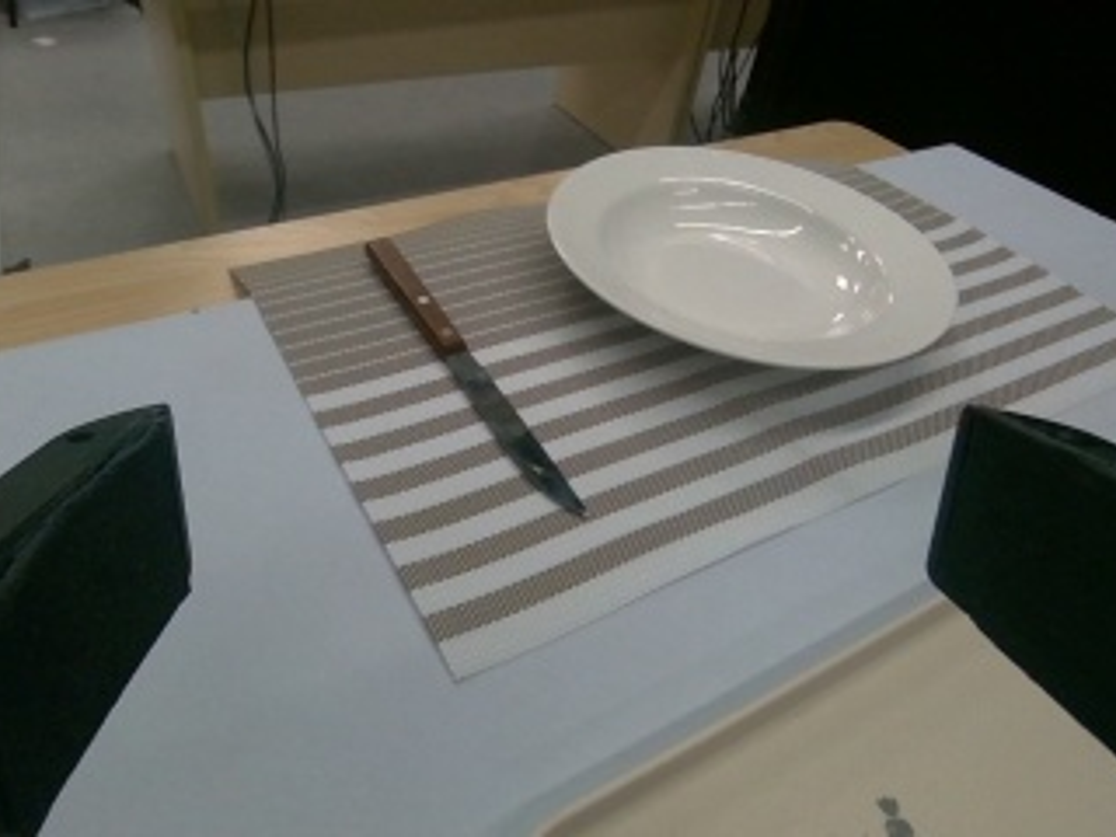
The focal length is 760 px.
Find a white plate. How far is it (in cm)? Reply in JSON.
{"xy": [730, 249], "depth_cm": 45.0}
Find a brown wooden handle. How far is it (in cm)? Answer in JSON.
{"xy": [399, 273], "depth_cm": 40.1}
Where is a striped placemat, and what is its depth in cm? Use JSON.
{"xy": [709, 444], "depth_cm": 33.9}
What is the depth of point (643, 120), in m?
2.056
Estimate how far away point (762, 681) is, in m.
0.258
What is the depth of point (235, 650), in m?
0.252
